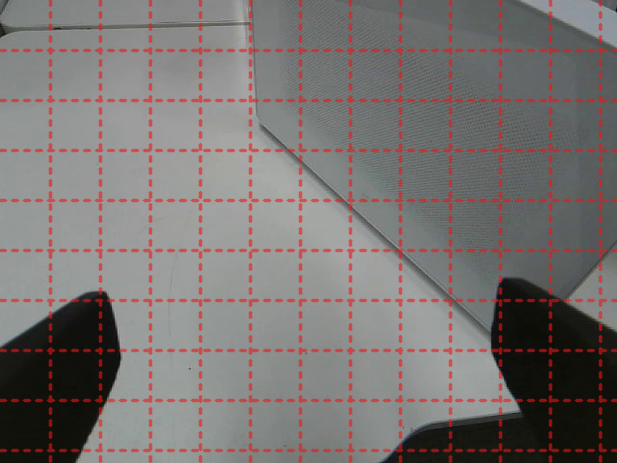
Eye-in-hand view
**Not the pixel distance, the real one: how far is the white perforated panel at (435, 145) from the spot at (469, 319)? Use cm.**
16.5 cm

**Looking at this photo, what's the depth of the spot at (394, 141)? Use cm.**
37.3 cm

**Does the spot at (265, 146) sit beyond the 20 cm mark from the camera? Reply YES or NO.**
YES

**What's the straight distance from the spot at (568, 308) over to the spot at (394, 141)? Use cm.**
28.2 cm

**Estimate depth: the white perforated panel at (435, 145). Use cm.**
33.8 cm

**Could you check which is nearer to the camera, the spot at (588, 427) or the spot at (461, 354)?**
The spot at (588, 427)

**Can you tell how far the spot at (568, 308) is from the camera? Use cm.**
10.2 cm

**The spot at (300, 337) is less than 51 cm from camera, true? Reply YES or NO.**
YES

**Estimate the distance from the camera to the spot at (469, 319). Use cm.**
41.1 cm

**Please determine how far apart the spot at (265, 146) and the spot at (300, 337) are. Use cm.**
23.7 cm

